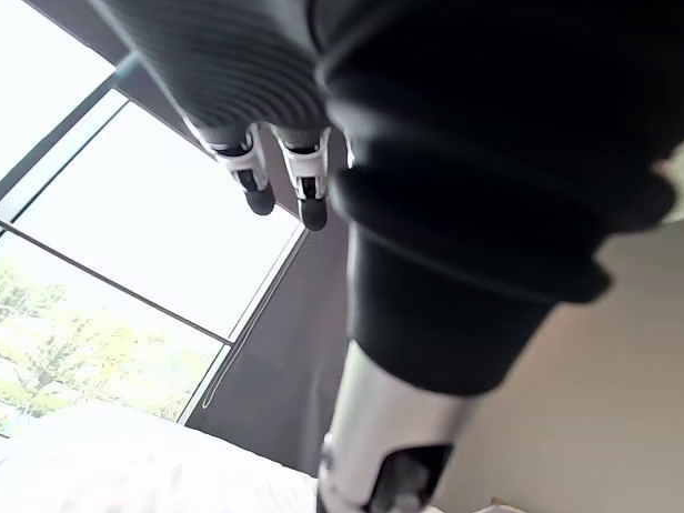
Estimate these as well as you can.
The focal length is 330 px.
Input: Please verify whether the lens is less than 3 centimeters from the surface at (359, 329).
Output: no
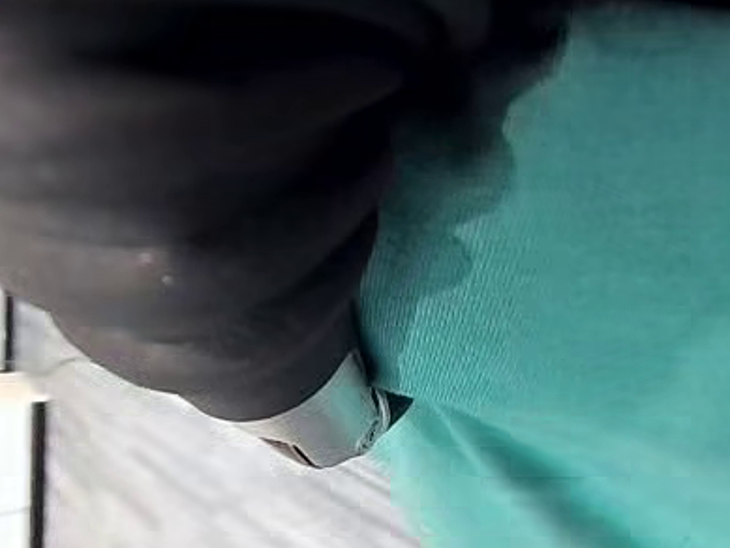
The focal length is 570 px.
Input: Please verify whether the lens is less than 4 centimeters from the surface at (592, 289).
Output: no
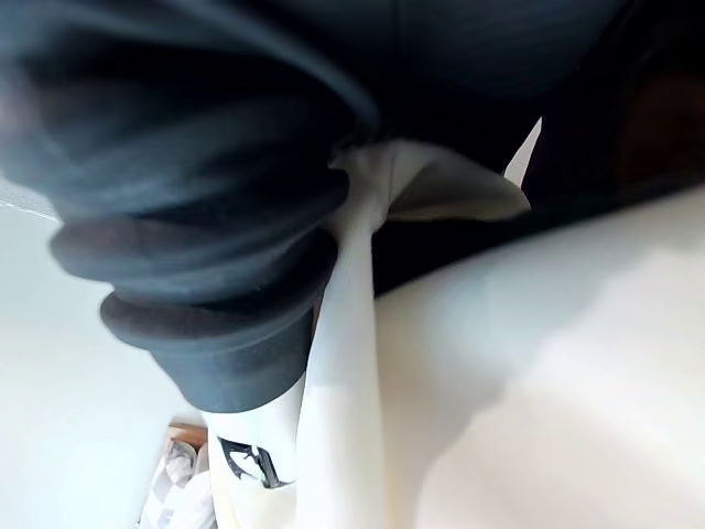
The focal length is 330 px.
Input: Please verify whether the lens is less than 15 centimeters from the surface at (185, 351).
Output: yes
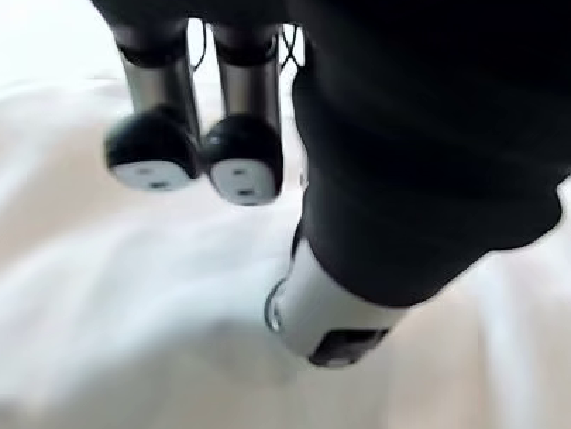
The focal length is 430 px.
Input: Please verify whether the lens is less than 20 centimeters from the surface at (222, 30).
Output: yes
